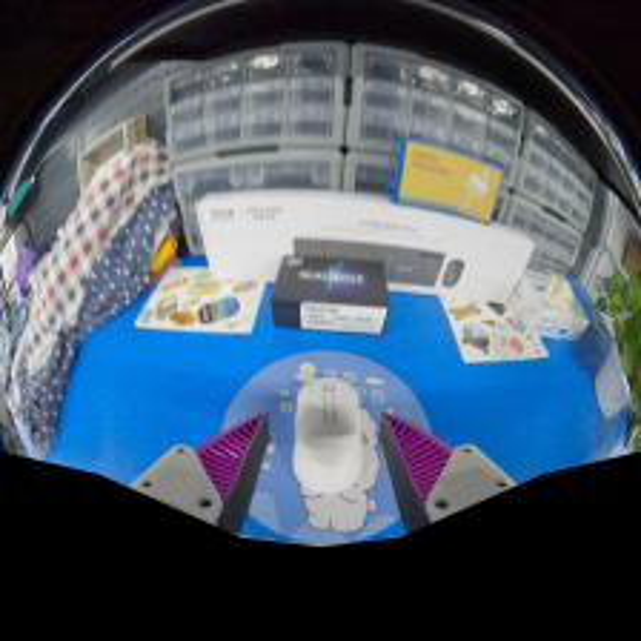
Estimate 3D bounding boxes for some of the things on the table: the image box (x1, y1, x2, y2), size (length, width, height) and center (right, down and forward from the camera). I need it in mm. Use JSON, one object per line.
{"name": "black box", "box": [272, 258, 389, 335], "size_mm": [139, 88, 54], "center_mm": [14, -32, 332]}

